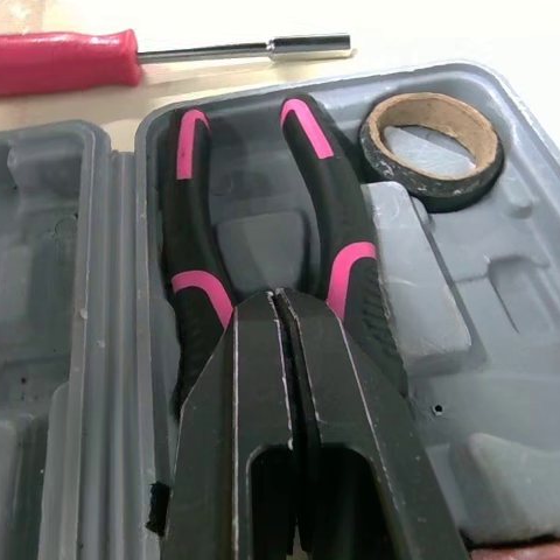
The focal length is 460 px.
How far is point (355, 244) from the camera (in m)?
0.11
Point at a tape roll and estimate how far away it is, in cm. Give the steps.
Location: (429, 193)
Opposite edges: (375, 107), (491, 185)
Size in pixels = sqrt((491 - 375)**2 + (185 - 107)**2) = 140 px
Actual size ~ 4.2 cm
Depth = focal length * actual size / size in pixels = 460 * 4.2 / 140 = 13.8 cm
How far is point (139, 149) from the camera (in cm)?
13.6
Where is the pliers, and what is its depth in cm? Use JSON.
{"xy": [331, 204], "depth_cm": 11.9}
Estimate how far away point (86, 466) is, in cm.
9.5
